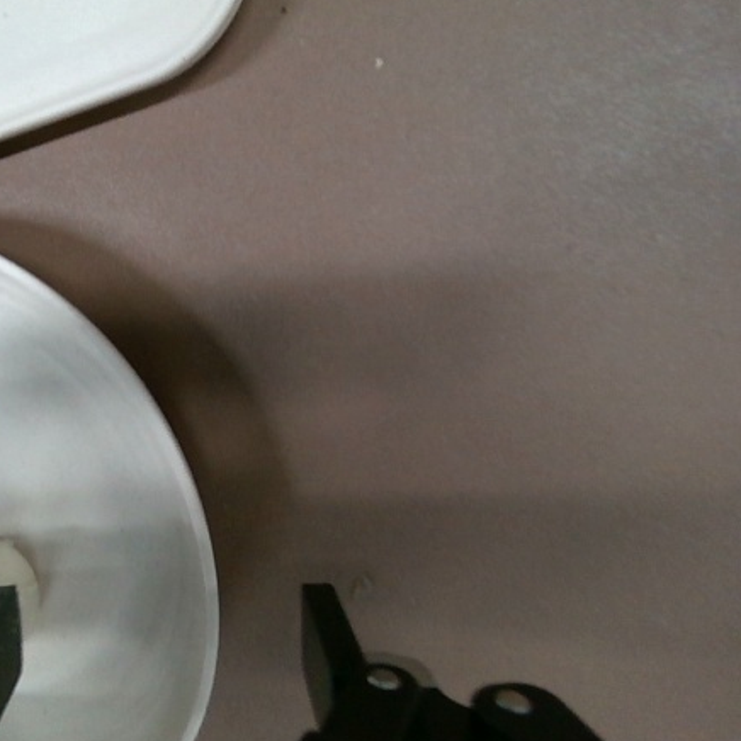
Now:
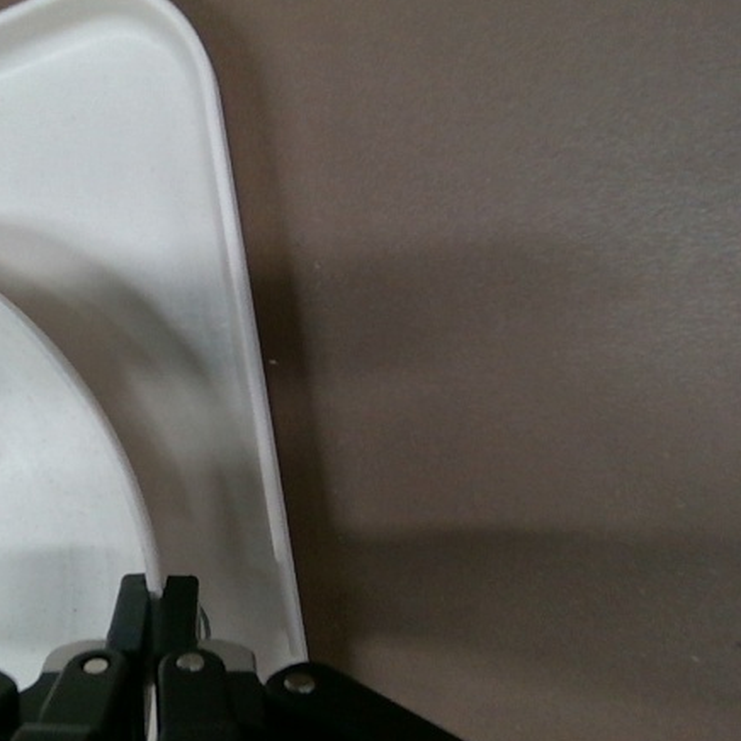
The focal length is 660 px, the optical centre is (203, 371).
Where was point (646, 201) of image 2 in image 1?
out of view
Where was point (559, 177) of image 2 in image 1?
out of view
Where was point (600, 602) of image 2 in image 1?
out of view
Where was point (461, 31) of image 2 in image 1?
out of view
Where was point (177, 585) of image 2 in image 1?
on the gripper
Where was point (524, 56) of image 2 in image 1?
out of view
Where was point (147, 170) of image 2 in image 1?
out of view
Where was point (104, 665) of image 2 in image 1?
on the gripper
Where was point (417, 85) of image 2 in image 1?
out of view
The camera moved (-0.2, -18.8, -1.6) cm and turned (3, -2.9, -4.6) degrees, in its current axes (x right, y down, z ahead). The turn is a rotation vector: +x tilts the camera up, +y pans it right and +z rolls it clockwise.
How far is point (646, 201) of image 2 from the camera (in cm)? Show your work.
Same point in image 1: out of view, so can't triangulate
Depth by eye ≈ 13.3 cm
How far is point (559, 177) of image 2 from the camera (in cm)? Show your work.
Same point in image 1: out of view, so can't triangulate
Depth by eye ≈ 13.8 cm
